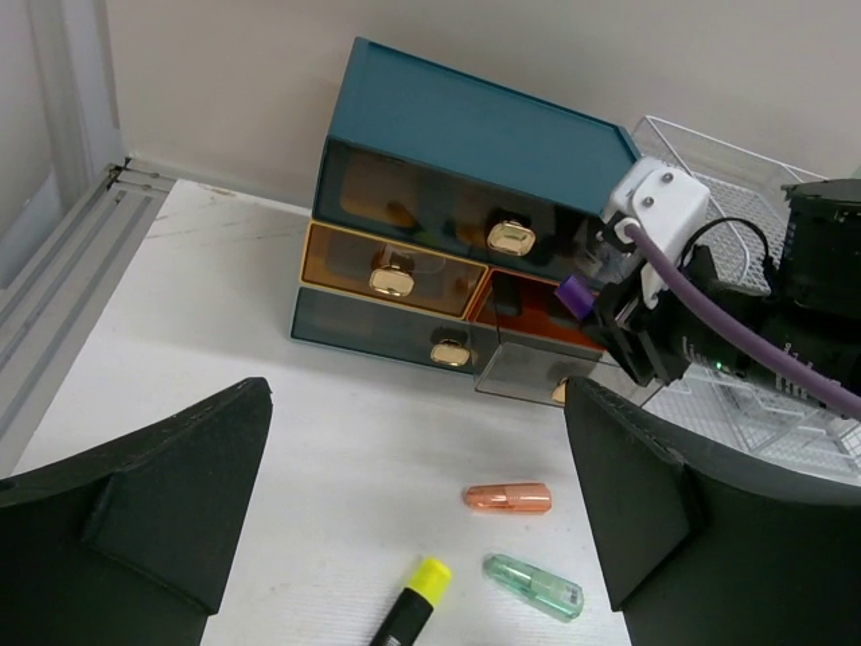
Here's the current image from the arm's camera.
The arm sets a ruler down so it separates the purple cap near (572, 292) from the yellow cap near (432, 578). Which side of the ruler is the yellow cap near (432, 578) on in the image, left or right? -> left
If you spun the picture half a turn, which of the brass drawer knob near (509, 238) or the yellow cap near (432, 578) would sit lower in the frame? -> the brass drawer knob
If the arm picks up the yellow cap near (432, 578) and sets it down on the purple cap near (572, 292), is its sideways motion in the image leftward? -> no
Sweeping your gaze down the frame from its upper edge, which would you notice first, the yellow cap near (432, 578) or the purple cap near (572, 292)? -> the purple cap
